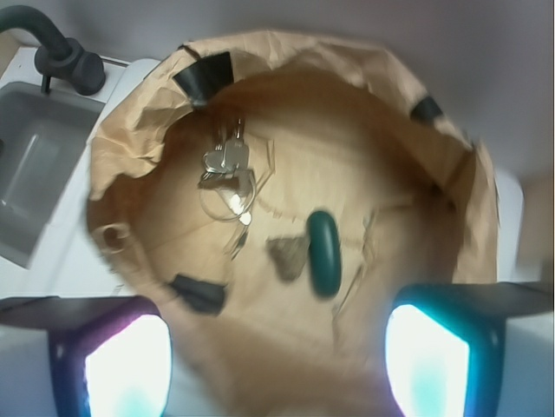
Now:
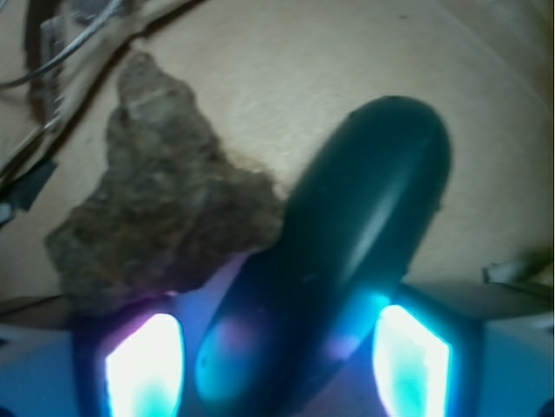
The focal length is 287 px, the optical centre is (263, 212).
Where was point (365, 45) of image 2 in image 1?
[293, 166]
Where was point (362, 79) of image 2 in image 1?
[295, 175]
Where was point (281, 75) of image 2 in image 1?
[276, 182]
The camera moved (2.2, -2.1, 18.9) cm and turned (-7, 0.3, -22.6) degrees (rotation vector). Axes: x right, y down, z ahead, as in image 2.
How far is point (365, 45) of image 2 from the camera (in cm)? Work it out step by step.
In image 1: (293, 166)
Lens distortion: too large to triangulate
Estimated depth ≈ 6.5 cm
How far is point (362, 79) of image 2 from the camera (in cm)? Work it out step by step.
In image 1: (295, 175)
Lens distortion: small
With the camera's turn undone = (295, 175) rotated by (7, -0.3, 22.6) degrees = (313, 155)
Parallax in y = 155 - 79 = 76 px
Pixels from centre = 155 - 212 = -57 px
Depth = (focal length * move down - pixels from centre * move ahead) / parallax = (287 * (-2.1) - (-57) * 18.9) / 76 = (-602.7 - (-1077.3)) / 76 = 474.6 / 76 = 6.2 cm
